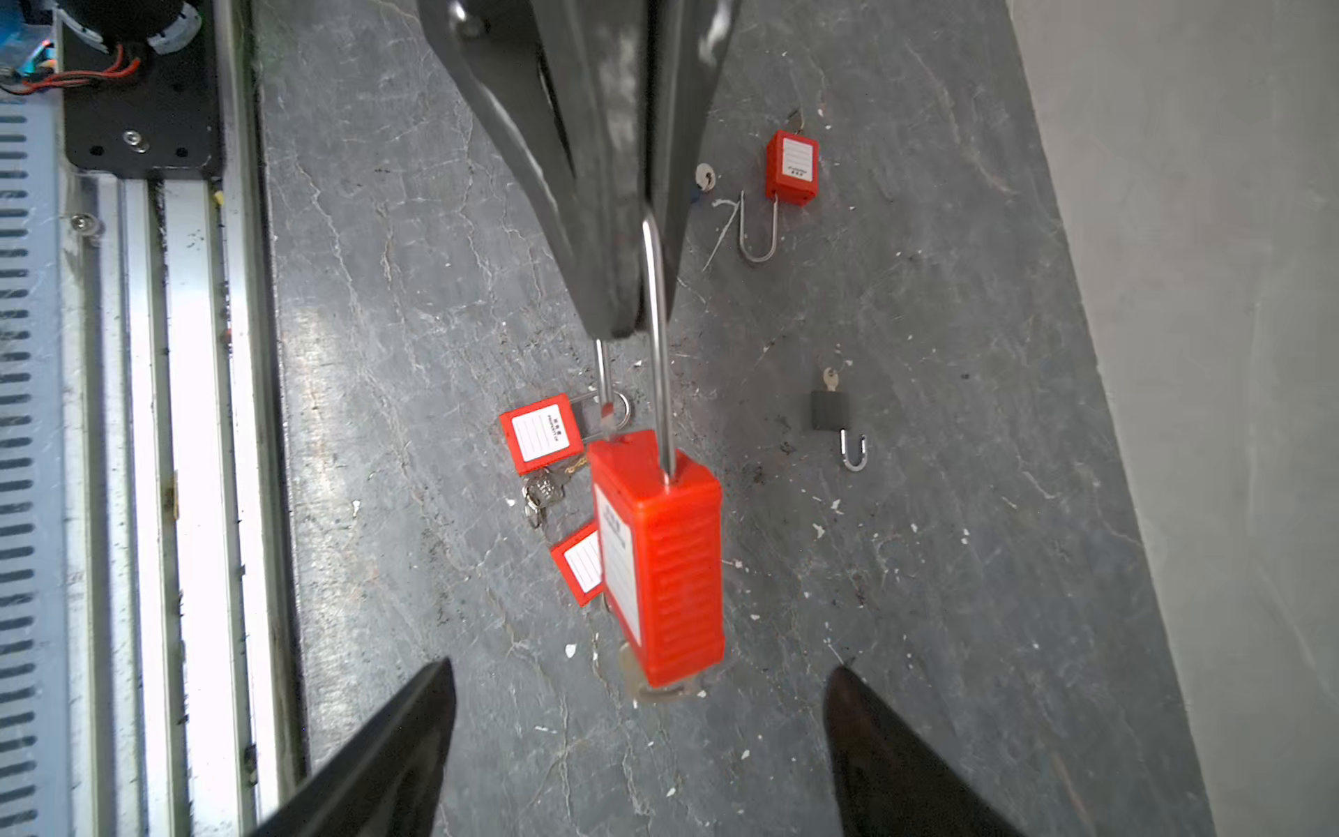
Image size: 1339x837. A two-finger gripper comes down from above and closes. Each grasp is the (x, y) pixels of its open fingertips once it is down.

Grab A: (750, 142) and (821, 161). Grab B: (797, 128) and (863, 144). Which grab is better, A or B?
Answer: A

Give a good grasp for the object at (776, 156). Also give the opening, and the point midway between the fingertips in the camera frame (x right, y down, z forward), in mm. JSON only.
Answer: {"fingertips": [[780, 124], [790, 225]], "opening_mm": 87, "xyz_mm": [122, -194, 397]}

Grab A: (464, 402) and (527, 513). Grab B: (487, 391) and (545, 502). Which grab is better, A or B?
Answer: B

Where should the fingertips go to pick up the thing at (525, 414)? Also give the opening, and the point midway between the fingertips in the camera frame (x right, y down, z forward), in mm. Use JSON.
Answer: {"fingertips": [[492, 453], [589, 418]], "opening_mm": 66, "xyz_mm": [-66, 10, 316]}

